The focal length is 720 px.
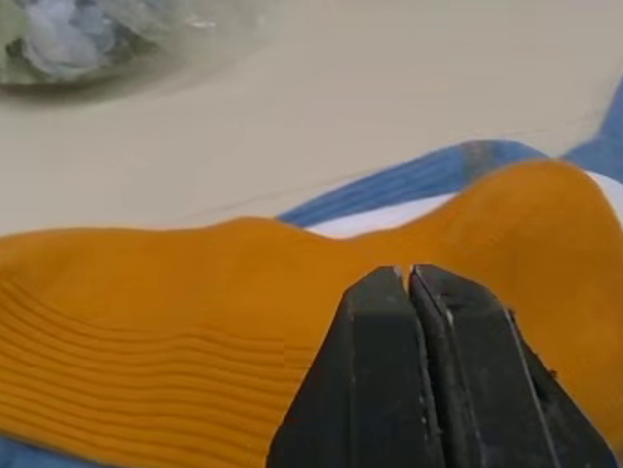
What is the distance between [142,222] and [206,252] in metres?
0.05

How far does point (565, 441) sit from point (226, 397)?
114 millimetres

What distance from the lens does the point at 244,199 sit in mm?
252

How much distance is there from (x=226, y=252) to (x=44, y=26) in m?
0.15

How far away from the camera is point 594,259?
6.13 inches

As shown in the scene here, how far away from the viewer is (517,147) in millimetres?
236

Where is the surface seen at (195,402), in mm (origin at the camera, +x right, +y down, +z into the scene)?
(-27, 39, 167)

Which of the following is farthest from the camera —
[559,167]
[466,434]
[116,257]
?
[116,257]

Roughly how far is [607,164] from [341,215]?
8.9cm

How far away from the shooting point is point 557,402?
0.07m

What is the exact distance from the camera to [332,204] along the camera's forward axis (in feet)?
0.75

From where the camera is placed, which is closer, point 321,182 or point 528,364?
point 528,364

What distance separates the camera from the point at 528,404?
0.07m

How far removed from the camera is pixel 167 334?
0.18 m

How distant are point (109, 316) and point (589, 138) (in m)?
0.18

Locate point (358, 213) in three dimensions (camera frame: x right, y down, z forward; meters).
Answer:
(0.014, -0.006, 0.217)

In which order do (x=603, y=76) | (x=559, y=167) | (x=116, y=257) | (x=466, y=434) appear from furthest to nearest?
(x=603, y=76) > (x=116, y=257) > (x=559, y=167) > (x=466, y=434)

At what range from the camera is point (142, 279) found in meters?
0.20

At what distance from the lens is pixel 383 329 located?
7.5cm

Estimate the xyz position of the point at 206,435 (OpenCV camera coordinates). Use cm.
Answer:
(-2.4, 4.5, 16.3)

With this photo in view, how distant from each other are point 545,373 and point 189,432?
0.361 ft

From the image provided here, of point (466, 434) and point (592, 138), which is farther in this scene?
point (592, 138)

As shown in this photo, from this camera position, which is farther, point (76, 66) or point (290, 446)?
point (76, 66)
